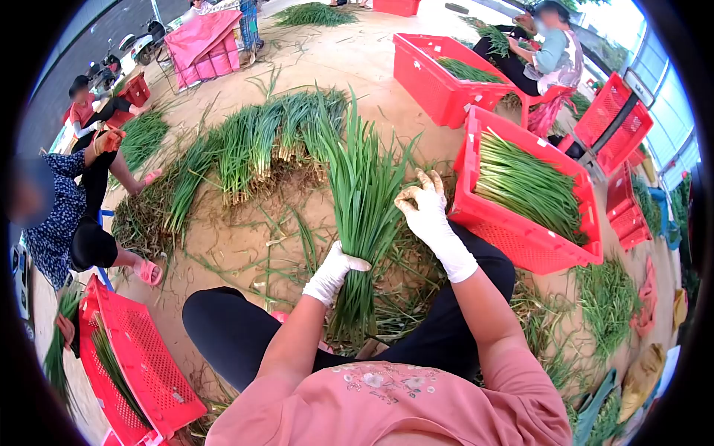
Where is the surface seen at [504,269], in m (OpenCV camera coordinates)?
(0.316, 0.104, 0.414)

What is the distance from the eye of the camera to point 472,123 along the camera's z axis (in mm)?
616

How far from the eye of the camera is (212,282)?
688 mm

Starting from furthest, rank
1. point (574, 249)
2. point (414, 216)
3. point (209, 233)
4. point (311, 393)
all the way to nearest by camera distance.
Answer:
point (209, 233)
point (574, 249)
point (414, 216)
point (311, 393)

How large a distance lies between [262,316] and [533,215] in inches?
31.46

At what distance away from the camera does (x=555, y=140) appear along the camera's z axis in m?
1.011

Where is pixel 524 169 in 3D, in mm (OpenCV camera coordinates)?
(553, -172, 596)

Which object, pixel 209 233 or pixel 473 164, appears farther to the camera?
pixel 209 233

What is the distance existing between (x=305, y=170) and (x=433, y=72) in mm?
721

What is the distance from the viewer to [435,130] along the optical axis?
1.033m

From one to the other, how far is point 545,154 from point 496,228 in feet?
1.425

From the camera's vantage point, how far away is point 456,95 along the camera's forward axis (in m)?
0.812

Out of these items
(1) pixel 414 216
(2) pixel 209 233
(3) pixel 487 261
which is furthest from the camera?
(2) pixel 209 233

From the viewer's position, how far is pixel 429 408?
0.188 m

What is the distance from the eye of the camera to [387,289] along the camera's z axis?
2.307 ft

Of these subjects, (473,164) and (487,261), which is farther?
(473,164)

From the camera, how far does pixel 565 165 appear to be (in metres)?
0.662

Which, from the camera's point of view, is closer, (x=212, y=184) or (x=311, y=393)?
(x=311, y=393)

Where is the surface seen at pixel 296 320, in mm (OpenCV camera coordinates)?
(-109, 174, 368)

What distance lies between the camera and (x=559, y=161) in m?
0.654

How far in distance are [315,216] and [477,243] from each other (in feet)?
1.791

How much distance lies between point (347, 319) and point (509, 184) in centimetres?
59.0

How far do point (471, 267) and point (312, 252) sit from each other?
1.740 ft
